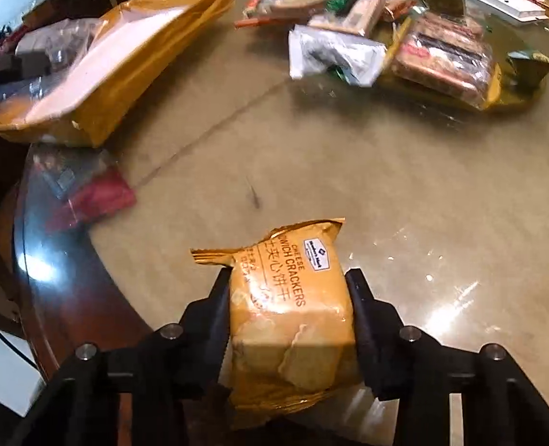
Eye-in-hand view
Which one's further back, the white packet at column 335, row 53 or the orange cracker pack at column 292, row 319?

The farther one is the white packet.

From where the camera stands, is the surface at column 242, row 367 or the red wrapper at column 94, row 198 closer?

The surface at column 242, row 367 is nearer.

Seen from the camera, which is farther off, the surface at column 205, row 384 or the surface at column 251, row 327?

It's the surface at column 251, row 327.

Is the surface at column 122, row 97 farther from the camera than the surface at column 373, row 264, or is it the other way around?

It would be the surface at column 122, row 97.

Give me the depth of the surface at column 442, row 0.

22.5 centimeters from the camera.

